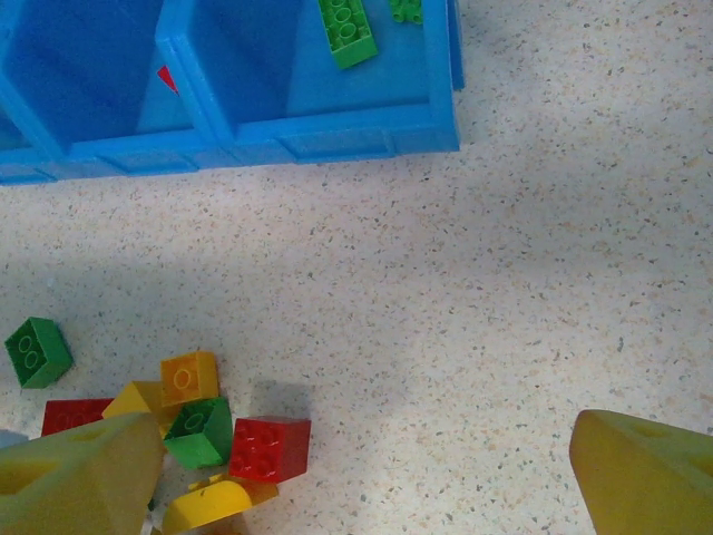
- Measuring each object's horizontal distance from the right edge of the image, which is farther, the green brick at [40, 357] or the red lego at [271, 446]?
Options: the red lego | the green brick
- the green brick
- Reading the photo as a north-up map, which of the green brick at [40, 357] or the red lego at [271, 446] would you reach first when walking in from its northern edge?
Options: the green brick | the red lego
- the green brick
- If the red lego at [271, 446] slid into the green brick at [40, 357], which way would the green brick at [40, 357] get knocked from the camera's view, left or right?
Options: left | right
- left
